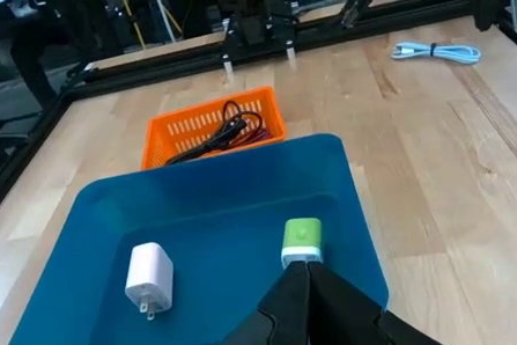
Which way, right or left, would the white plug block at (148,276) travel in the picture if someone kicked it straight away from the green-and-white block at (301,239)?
Left
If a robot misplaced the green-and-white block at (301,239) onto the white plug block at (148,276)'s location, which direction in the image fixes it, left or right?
Right
